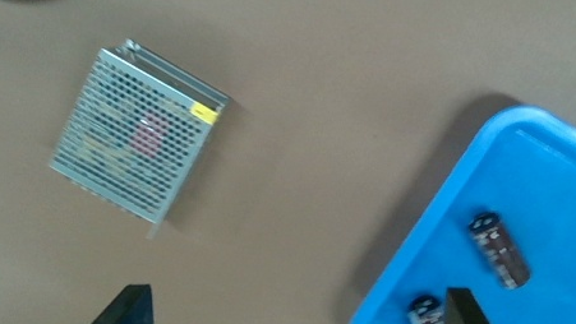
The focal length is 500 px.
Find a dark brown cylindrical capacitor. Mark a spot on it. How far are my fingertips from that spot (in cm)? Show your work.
Where the fingertips would meet: at (298, 313), depth ≈ 16.4 cm
Dark brown cylindrical capacitor: at (488, 232), depth ≈ 39.9 cm
Forward = object depth − fingertip depth = 39.9 − 16.4 = 23.5 cm
Right of the fingertips ≈ 13.9 cm
Down from the fingertips ≈ 2.4 cm
Straight-line distance = √(forward² + right² + down²) = √(23.5² + 13.9² + 2.4²) = 27.4 cm
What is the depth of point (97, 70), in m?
0.373
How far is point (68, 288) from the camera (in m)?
0.463
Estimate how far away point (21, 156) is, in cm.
43.3
